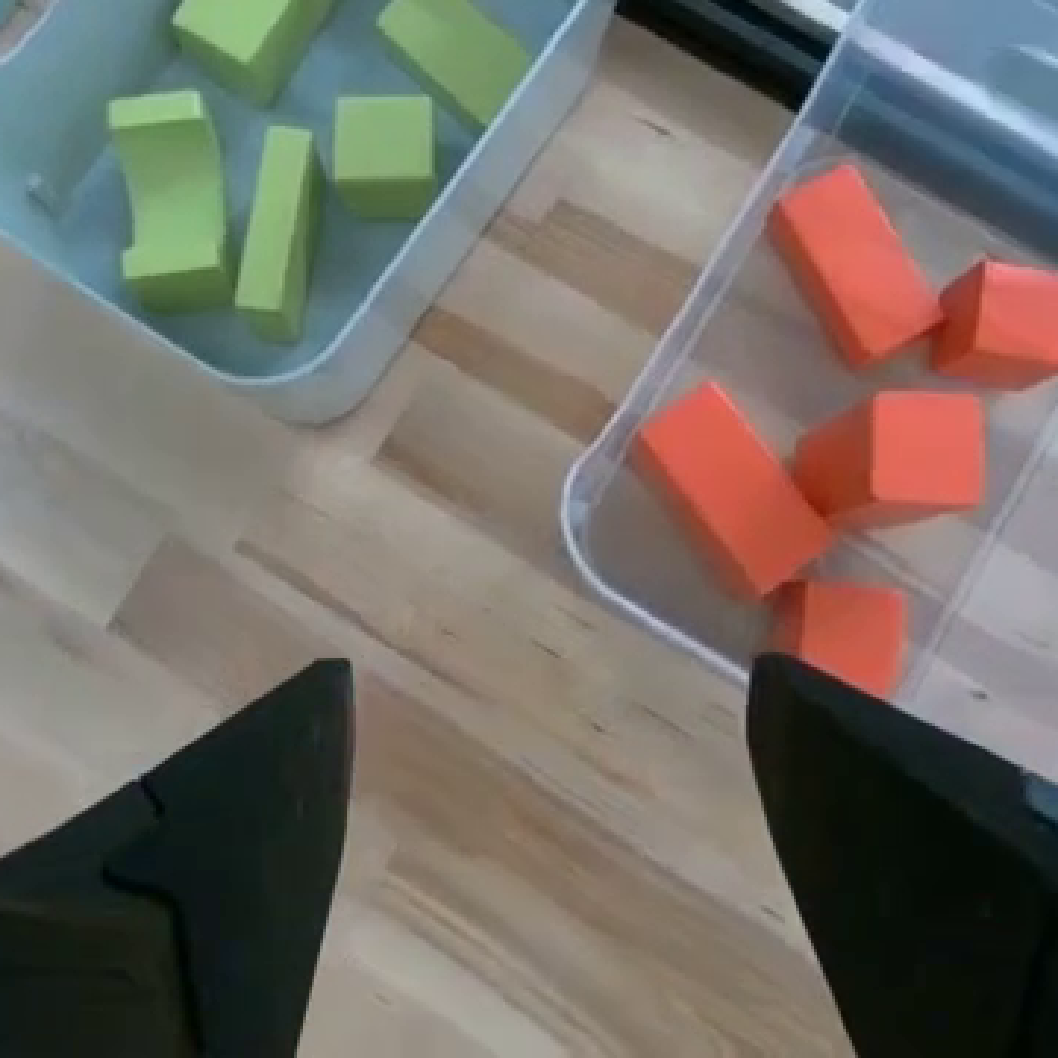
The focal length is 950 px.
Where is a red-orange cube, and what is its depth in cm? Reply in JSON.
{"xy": [1015, 307], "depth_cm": 29.0}
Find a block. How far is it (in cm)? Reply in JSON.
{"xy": [856, 277], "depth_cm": 30.5}
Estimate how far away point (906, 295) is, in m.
0.305
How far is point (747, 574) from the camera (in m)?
0.279
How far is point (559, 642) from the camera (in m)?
0.312
